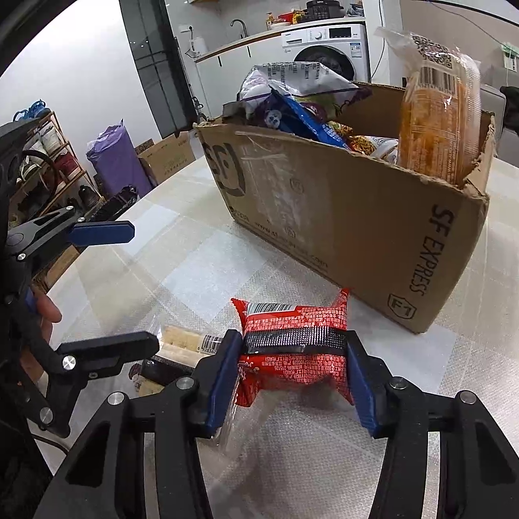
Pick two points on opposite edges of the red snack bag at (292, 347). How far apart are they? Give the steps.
True size ≈ 4.3 cm
Edges: (244, 349), (346, 346)
Apparent size = sqrt((346 - 244)^2 + (349 - 346)^2) = 102 px
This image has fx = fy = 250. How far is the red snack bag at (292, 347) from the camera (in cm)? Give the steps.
Distance = focal length * true size / apparent size = 250 * 4.3 / 102 = 10.5 cm
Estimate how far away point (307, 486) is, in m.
0.09
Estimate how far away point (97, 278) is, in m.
0.23
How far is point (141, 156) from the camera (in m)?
1.23
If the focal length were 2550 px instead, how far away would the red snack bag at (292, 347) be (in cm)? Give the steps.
Distance = focal length * true size / apparent size = 2550 * 4.3 / 102 = 107.5 cm
